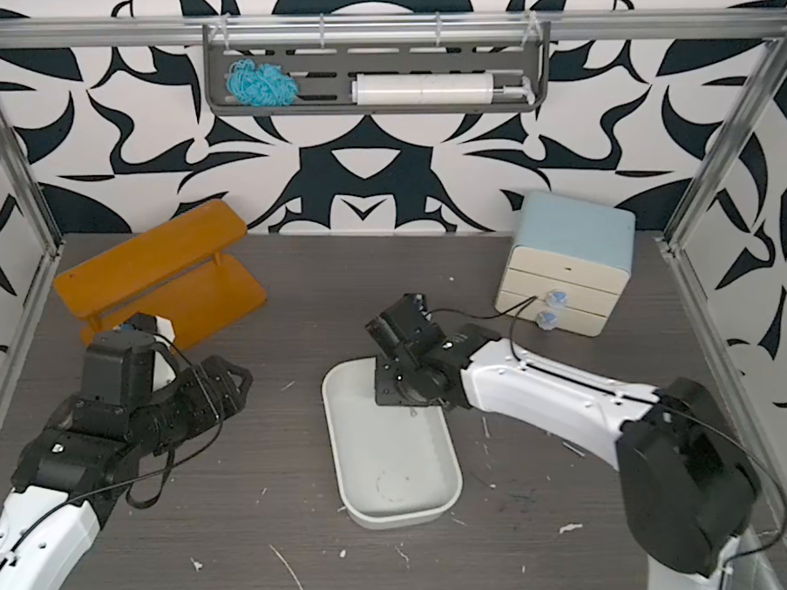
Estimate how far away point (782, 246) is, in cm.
99.0
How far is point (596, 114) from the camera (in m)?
1.073
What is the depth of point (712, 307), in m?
1.178
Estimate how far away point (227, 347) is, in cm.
106.7
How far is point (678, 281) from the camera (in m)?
1.204
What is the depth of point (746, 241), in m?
1.062
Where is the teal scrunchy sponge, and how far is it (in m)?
(253, 83), 0.923 m
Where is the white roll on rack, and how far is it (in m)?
(367, 89), 0.911 m
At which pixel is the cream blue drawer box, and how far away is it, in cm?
(570, 254), 98.9 cm
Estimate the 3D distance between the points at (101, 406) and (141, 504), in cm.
11.1
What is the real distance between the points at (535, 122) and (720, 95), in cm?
27.8
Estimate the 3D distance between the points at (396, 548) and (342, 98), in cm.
62.8
